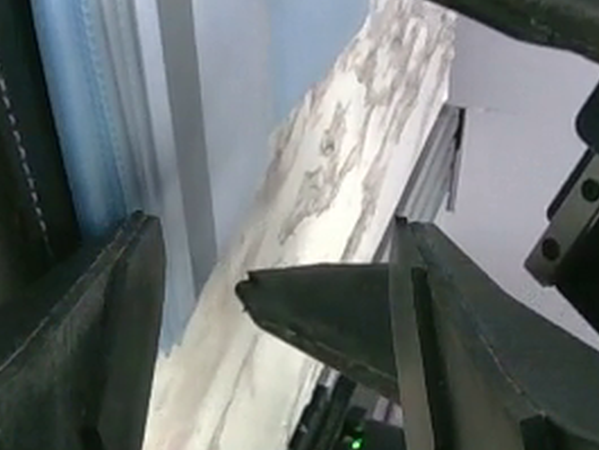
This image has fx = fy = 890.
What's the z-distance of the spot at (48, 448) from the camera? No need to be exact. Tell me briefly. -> 4 inches from the camera.
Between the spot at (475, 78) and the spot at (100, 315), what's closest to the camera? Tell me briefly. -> Should be the spot at (100, 315).
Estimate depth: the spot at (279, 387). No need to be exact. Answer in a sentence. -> It's 13 inches away.
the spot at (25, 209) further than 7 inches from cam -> no
